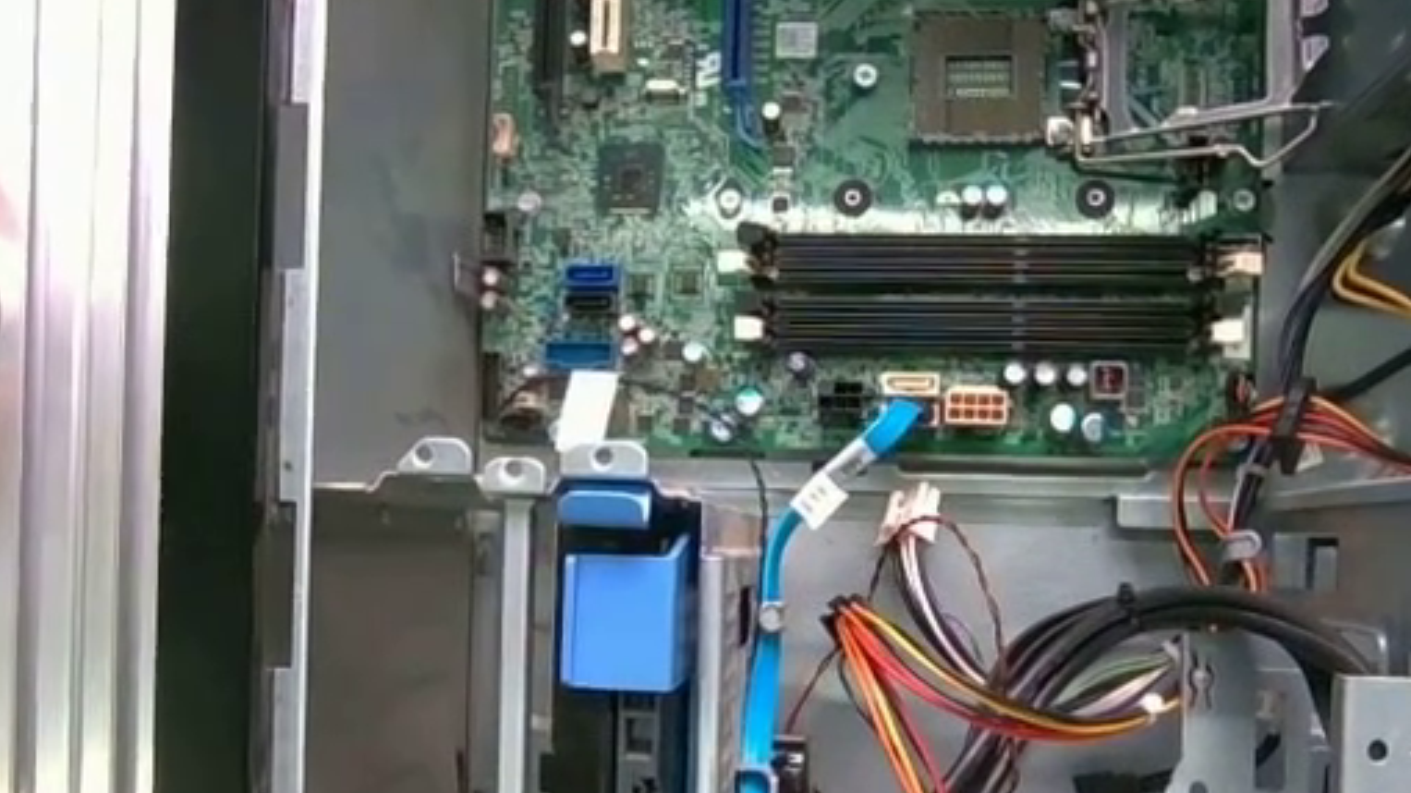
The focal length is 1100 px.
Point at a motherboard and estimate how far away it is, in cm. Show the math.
Location: (852, 137)
Opposite edges: (492, 148), (1262, 165)
Size in the image = √((1262 - 492)² + (165 - 148)²) = 770 px
True size ≈ 23.9 cm
Depth = focal length · true size / size in the image = 1100 · 23.9 / 770 = 34.1 cm
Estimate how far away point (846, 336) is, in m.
0.340
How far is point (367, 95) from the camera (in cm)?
28.2
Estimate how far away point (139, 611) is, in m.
0.393
